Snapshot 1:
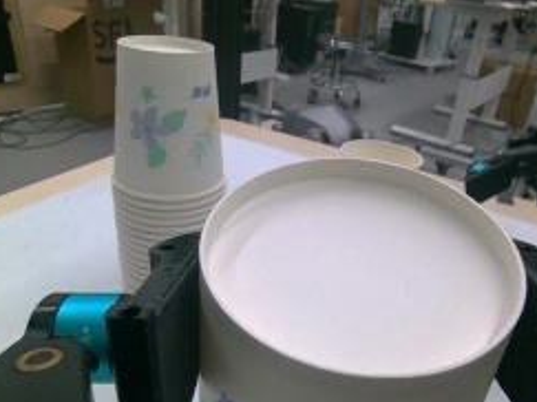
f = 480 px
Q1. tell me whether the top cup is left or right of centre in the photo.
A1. left

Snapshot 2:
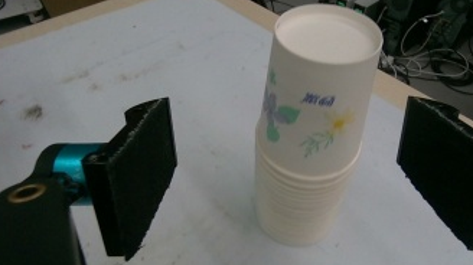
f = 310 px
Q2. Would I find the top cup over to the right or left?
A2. right

